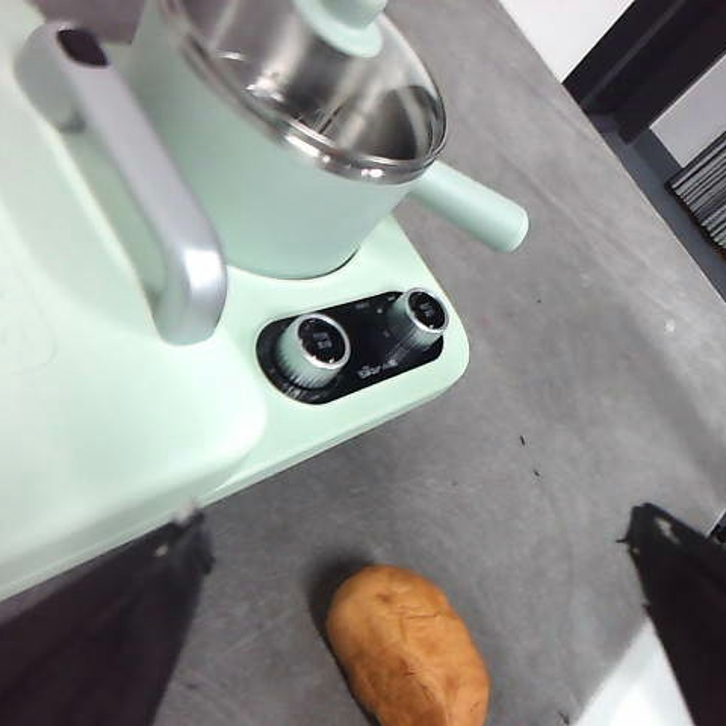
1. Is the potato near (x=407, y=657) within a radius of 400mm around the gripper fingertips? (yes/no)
yes
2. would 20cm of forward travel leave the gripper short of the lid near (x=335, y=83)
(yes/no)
yes
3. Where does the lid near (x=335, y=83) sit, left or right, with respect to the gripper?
Left!
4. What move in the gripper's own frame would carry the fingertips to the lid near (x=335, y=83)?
43mm left, 81mm up, 256mm forward
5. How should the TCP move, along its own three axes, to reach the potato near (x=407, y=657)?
7mm left, 166mm down, 144mm forward
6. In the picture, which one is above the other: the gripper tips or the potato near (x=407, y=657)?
The gripper tips
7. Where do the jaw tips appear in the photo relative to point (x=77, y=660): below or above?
Above
